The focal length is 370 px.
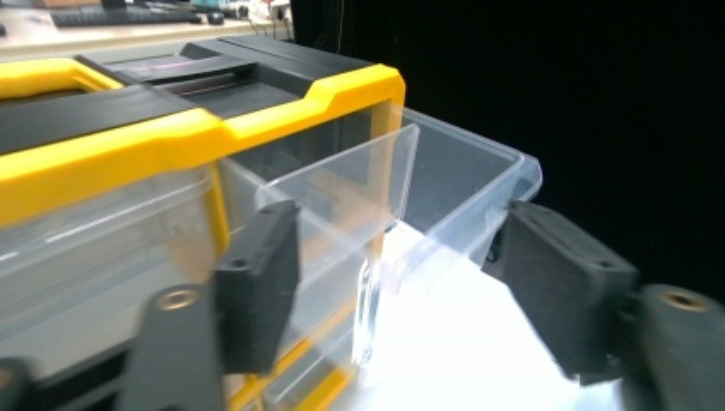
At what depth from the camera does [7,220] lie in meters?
0.114

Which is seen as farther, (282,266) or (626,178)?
(626,178)

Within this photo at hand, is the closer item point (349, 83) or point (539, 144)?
point (349, 83)

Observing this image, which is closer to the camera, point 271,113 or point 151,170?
point 151,170

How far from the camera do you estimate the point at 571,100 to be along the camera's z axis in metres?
0.998

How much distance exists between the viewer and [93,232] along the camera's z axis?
0.134 meters

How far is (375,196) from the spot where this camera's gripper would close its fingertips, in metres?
0.113

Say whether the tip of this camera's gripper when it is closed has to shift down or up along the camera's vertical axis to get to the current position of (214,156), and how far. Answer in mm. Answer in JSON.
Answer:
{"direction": "up", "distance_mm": 28}

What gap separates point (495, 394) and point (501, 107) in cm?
93.2

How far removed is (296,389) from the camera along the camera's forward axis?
0.328 m

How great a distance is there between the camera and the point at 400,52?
1251 mm

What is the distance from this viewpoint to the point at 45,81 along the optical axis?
0.205 m

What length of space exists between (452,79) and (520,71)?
215 millimetres

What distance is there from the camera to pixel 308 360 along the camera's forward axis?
300 millimetres

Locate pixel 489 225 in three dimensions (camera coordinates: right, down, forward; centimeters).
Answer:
(5.7, 0.9, 16.7)

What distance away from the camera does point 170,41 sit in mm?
1211

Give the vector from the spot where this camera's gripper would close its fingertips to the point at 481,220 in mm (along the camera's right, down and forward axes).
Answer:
(42, -1, 47)

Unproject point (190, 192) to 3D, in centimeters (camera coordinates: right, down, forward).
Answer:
(-7.2, -0.6, 15.5)

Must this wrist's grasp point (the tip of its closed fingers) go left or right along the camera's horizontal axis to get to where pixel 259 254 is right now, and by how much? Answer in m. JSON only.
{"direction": "left", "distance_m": 0.031}

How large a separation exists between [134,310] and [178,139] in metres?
0.087

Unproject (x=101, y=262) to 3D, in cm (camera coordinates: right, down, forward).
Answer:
(-10.5, 2.3, 14.8)

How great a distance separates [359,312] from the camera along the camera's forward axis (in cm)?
14.4

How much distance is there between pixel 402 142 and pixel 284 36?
145.5 centimetres

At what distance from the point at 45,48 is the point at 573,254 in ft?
4.545

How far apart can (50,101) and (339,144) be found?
15.2 cm

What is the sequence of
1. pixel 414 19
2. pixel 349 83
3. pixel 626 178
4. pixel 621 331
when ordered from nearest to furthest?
pixel 621 331
pixel 349 83
pixel 626 178
pixel 414 19

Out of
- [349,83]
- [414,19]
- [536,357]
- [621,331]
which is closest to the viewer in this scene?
[621,331]
